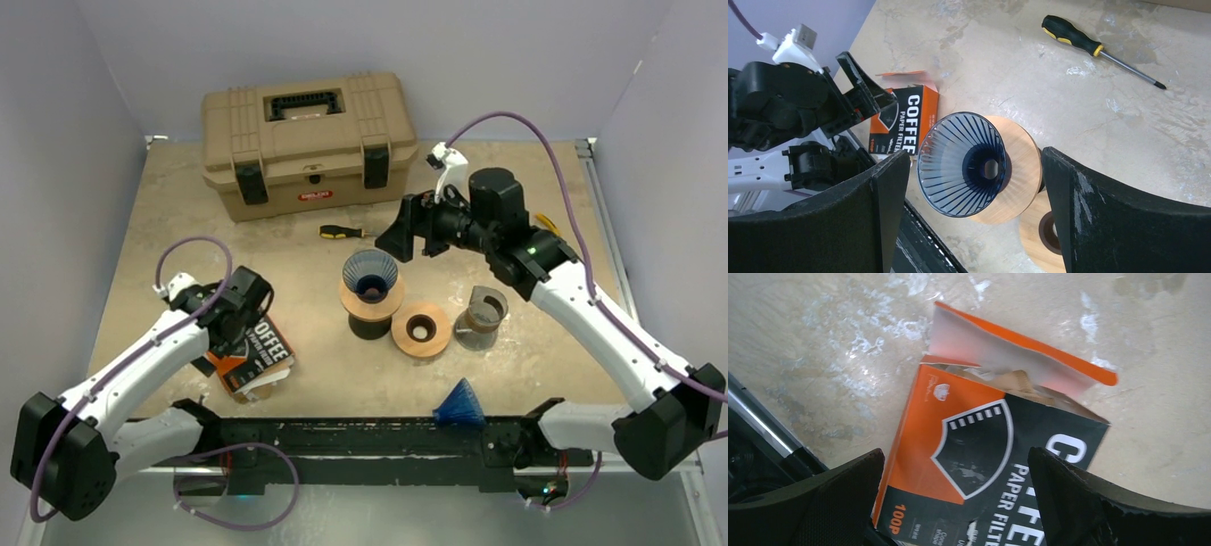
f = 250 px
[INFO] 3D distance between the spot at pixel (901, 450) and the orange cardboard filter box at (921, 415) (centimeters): 2.8
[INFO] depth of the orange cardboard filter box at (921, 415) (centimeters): 15.5
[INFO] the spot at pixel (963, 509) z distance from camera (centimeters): 17.3
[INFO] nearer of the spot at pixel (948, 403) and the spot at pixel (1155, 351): spot at pixel (948, 403)
